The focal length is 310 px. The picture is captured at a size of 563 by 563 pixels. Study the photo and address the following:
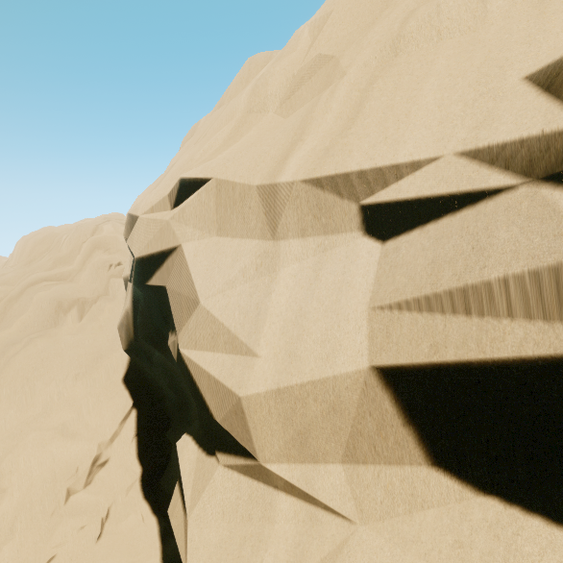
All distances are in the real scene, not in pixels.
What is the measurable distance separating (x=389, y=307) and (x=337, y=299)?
41 cm

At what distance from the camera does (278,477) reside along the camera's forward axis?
2.57 metres

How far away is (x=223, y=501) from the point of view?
115 inches

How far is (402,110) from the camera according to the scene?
96.1 inches

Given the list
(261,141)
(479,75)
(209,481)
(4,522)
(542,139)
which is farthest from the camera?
(4,522)

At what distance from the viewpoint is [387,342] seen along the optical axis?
2010 millimetres

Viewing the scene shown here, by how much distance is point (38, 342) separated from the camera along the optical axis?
10.7 meters

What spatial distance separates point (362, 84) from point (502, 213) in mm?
2043

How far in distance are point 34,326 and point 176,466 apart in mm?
7371

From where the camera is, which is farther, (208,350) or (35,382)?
(35,382)

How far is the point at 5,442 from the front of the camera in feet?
30.2

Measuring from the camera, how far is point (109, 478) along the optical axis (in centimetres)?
1048

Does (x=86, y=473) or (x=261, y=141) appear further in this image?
(x=86, y=473)

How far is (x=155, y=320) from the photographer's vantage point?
5159 millimetres

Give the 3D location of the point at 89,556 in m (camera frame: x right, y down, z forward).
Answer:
(-5.60, 8.02, 9.09)

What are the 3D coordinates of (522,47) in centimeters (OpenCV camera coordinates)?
(167, -163, 212)

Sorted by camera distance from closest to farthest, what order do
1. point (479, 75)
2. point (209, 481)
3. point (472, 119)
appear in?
point (472, 119), point (479, 75), point (209, 481)

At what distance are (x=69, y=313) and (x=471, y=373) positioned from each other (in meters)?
13.5

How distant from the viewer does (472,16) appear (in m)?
2.68

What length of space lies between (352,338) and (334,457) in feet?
3.18

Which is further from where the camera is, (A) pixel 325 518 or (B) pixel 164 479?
(B) pixel 164 479

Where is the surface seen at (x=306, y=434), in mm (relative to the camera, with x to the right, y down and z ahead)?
(193, 1174, 2389)

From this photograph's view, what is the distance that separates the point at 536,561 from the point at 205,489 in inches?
103
